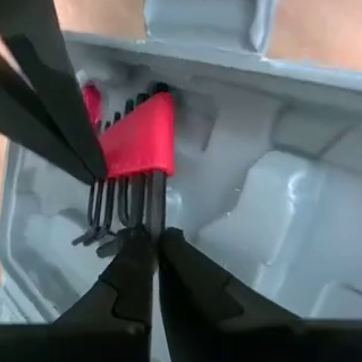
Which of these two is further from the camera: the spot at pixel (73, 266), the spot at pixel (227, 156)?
the spot at pixel (73, 266)

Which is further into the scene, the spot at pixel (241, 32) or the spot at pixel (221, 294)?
the spot at pixel (241, 32)

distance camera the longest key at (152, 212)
roughly 11.1 centimeters

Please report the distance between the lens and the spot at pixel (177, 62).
roughly 12.0 centimeters

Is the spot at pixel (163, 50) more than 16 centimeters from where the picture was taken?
no

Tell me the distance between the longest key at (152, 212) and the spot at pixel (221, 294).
roughly 4.6 centimeters

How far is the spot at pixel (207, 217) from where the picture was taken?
roughly 12.2 centimeters

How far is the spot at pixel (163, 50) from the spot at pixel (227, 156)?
roughly 4.1 centimeters

